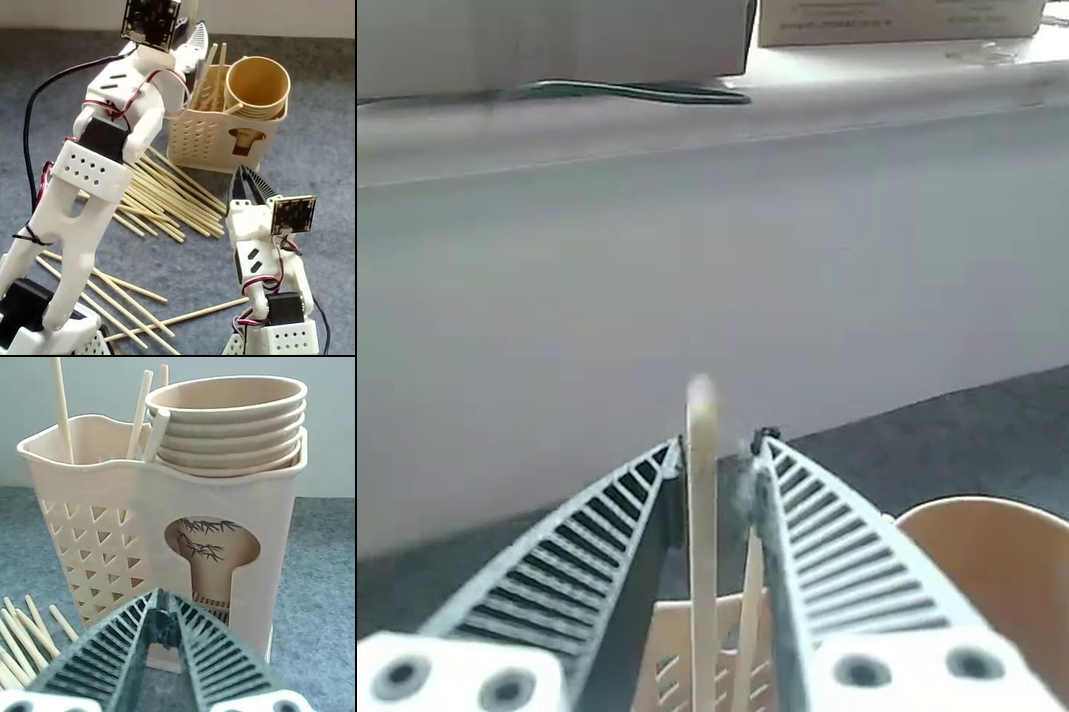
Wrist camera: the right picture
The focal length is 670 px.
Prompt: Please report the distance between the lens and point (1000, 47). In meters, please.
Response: That's 0.382 m.

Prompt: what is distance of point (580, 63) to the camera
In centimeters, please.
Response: 27.9 cm.

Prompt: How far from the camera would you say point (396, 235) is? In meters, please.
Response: 0.326 m from the camera.

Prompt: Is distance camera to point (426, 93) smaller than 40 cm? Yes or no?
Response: yes

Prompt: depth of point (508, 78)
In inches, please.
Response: 10.8 in.

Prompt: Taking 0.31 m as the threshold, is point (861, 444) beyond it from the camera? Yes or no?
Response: yes

